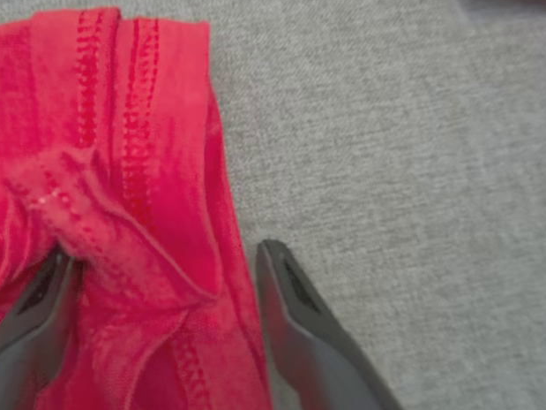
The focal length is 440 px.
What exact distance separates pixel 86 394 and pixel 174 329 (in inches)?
0.91

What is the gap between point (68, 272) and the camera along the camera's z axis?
81 millimetres

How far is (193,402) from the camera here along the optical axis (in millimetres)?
86

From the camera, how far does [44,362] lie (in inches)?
2.73

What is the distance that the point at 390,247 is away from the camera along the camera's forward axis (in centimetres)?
10.7

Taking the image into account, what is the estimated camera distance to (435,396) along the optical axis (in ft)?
0.332

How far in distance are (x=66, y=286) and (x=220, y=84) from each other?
62 mm

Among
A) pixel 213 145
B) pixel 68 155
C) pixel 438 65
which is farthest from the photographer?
pixel 438 65

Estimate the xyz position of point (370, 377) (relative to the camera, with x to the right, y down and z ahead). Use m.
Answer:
(0.015, 0.027, 0.074)

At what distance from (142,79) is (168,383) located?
0.063 meters

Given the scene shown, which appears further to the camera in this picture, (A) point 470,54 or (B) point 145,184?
(A) point 470,54

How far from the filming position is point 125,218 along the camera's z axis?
0.260 feet

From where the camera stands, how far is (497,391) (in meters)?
0.104

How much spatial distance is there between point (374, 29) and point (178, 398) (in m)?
0.100

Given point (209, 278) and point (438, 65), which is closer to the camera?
point (209, 278)

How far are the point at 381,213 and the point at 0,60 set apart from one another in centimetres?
9.3

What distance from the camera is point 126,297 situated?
0.278 feet

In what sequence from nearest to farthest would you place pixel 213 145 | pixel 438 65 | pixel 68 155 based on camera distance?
pixel 68 155 → pixel 213 145 → pixel 438 65

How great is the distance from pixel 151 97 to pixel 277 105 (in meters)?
0.034

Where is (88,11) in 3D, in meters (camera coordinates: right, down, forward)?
(-0.040, -0.042, 0.090)

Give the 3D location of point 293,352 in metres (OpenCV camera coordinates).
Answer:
(0.003, 0.026, 0.081)

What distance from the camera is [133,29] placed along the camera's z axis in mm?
93

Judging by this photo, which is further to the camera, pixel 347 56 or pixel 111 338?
pixel 347 56
